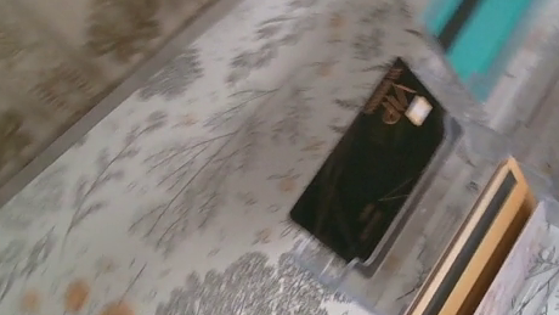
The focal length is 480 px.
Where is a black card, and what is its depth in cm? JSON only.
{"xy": [376, 175], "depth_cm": 20.2}
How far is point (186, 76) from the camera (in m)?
0.37
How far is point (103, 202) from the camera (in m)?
0.35
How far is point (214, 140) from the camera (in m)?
0.34
